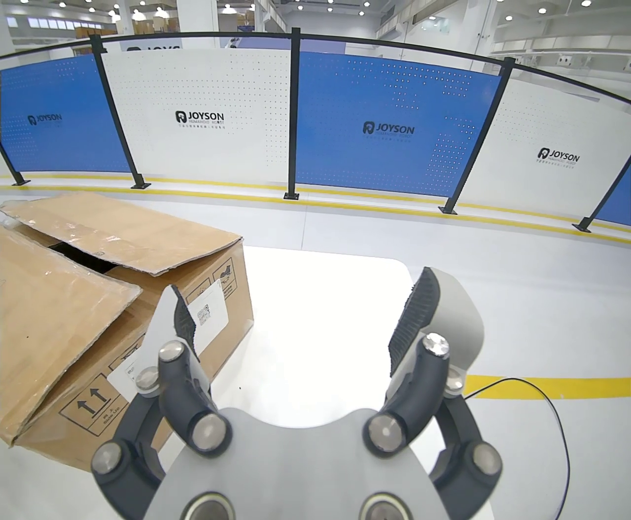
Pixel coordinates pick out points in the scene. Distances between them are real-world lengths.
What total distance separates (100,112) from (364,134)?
2176mm

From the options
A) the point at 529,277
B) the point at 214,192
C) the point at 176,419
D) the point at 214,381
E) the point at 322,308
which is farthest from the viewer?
the point at 214,192

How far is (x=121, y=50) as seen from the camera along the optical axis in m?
1.582

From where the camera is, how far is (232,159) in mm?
2101

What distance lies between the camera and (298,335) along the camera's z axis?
0.363m

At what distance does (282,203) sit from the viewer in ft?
6.987

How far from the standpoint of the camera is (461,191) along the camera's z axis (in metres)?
2.169

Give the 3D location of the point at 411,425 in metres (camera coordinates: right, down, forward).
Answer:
(0.027, 0.043, 0.062)

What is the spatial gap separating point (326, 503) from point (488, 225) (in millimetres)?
2629

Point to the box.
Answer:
[59, 306]

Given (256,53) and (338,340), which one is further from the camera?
(256,53)

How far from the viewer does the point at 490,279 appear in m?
1.477

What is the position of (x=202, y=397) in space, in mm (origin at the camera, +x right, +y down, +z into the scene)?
(-31, 40, 70)

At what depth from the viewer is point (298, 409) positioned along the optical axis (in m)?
0.286

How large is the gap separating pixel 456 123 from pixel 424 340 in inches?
92.34

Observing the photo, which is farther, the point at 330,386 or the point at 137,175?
the point at 137,175

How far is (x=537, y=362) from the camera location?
1.022 metres

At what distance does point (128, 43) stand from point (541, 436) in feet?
10.344
